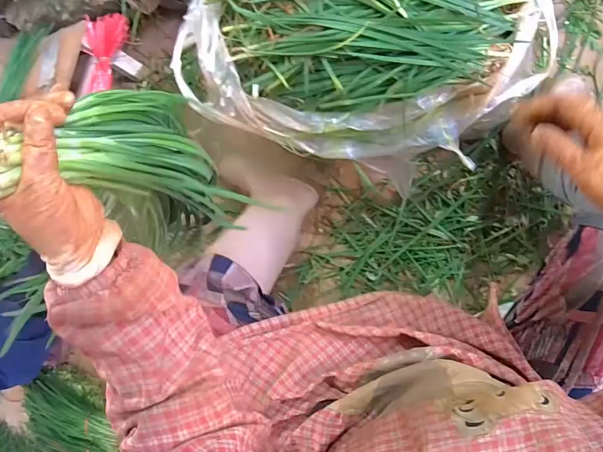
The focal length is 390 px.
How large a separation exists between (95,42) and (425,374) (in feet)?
3.398

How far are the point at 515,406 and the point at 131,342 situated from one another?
0.900 feet

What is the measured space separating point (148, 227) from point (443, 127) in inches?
17.35

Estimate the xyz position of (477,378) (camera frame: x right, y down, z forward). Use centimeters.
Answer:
(17.0, 14.9, 33.1)

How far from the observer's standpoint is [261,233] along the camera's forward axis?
0.694 metres

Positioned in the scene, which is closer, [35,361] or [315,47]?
[315,47]

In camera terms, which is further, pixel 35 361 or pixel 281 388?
pixel 35 361

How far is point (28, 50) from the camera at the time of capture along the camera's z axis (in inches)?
34.63

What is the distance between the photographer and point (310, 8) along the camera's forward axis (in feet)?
1.725

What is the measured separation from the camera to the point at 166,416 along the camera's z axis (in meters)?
0.246

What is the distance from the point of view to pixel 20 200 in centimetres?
18.7

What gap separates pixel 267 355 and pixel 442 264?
456 millimetres

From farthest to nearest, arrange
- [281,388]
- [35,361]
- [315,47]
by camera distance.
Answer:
[35,361] > [315,47] > [281,388]

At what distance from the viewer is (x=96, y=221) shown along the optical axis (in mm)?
236

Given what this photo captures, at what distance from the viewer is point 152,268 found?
0.259 metres

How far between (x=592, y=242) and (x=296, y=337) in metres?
0.377

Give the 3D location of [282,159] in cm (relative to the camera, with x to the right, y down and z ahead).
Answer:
(-4.6, -15.8, 91.5)

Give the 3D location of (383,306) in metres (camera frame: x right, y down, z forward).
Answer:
(0.111, 0.109, 0.517)

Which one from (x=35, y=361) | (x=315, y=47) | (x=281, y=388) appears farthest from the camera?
(x=35, y=361)

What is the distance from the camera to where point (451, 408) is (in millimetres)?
265

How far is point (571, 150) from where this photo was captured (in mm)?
222

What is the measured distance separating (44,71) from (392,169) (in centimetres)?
92.8
